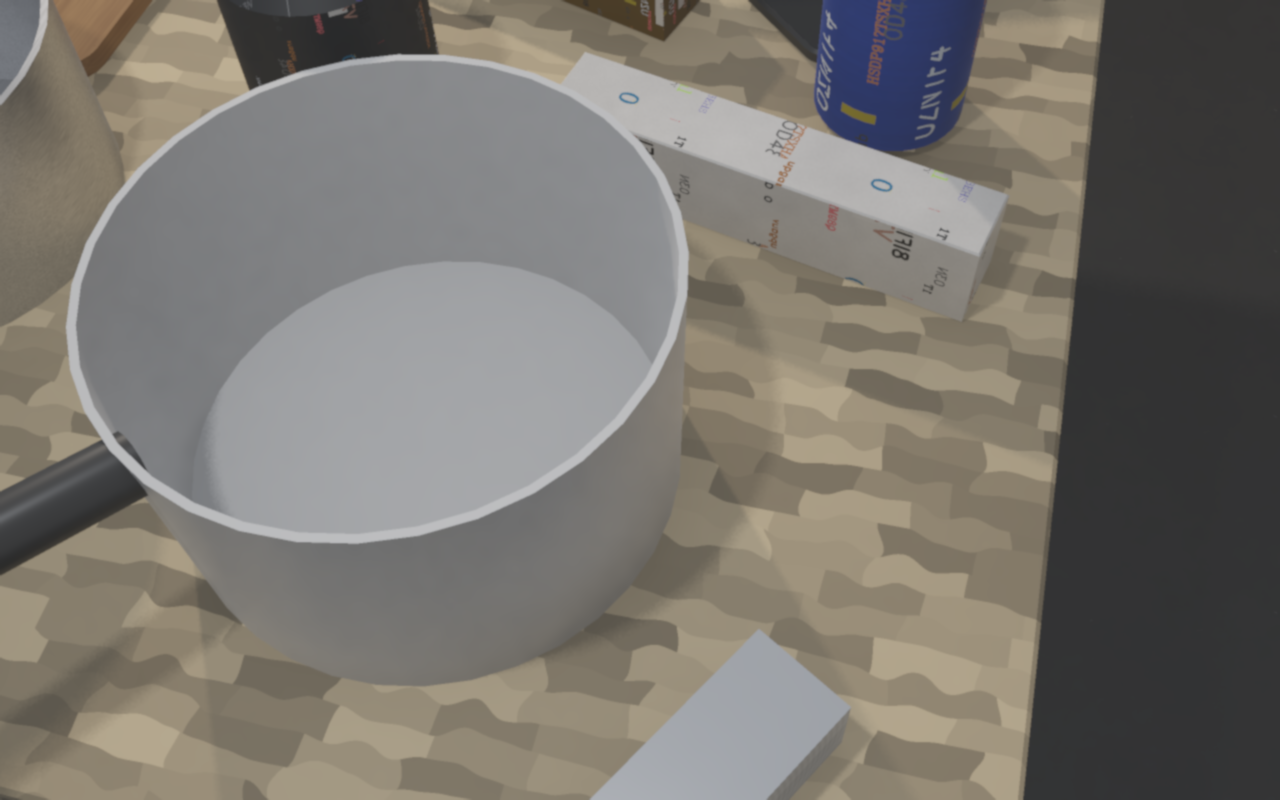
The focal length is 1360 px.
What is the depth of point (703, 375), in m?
0.553
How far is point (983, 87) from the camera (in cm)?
63.9
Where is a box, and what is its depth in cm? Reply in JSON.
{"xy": [806, 190], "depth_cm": 54.8}
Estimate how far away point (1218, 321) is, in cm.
160.6
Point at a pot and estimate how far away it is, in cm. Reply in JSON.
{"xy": [385, 365], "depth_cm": 55.5}
